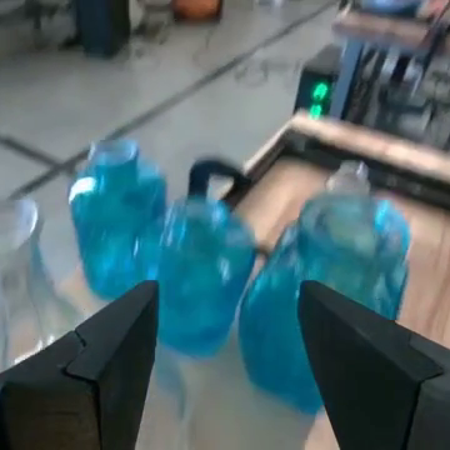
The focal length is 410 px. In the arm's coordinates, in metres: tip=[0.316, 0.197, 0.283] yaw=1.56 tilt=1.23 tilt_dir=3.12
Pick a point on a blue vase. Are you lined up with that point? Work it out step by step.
Blue vase: at (118, 189)
Spot straight below the gripper: below the picture
Error right in the picture ≈ -0.057 m
Error up in the picture ≈ 0.132 m
Picture right, in the arm's axes = (cos(yaw), sin(yaw)) = (cos(1.56), sin(1.56)) = (0.011, 1.000)
Picture up, in the arm's axes = (-sin(yaw), cos(yaw)) = (-1.000, 0.011)
Move = error right × picture right + error up × picture up = -0.057 × (0.011, 1.000) + 0.132 × (-1.000, 0.011) = (-0.133, -0.056) m
Target = tip + move = (0.316, 0.197) + (-0.133, -0.056) = (0.183, 0.141) m
Distance to move = √((-0.133)² + (-0.056)²) = 0.144 m
Lined up (within 0.02 m)? 0.144 ≥ 0.02, so no
